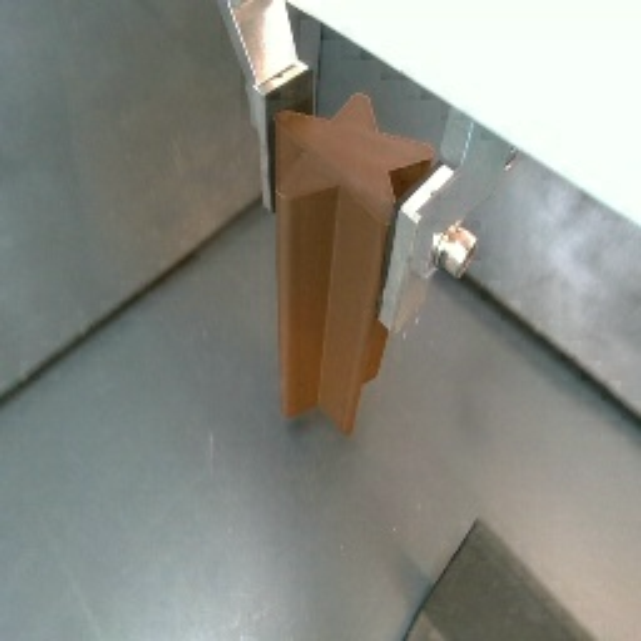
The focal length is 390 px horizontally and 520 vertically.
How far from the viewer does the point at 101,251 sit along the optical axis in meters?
0.232

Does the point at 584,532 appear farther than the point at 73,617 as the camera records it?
Yes

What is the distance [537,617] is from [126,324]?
238 mm

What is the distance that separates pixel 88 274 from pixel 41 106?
7.2cm

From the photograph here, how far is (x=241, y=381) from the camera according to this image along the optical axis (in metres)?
0.228

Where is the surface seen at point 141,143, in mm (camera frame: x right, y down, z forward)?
(-107, -84, 242)

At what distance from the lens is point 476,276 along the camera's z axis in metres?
0.262

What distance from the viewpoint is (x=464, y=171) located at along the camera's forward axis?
0.097m

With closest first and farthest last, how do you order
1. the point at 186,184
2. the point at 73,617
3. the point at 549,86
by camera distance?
1. the point at 549,86
2. the point at 73,617
3. the point at 186,184

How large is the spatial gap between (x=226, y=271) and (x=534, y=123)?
0.223m

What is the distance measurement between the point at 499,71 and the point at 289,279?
0.275ft

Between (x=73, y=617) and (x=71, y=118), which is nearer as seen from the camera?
(x=73, y=617)

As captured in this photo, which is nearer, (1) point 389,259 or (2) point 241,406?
(1) point 389,259

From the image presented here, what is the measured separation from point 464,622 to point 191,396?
0.158 meters

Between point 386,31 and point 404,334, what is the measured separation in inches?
7.29

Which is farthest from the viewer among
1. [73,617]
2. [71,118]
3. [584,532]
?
[71,118]

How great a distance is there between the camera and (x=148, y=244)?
0.247m

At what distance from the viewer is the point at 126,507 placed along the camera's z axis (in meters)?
0.192

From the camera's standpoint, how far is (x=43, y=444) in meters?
0.204

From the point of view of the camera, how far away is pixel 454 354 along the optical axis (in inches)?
9.68

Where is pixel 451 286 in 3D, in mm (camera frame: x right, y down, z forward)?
(97, -19, 272)

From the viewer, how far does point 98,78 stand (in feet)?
0.747

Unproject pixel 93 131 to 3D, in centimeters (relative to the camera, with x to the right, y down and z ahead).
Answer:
(-12.8, -8.4, 22.7)
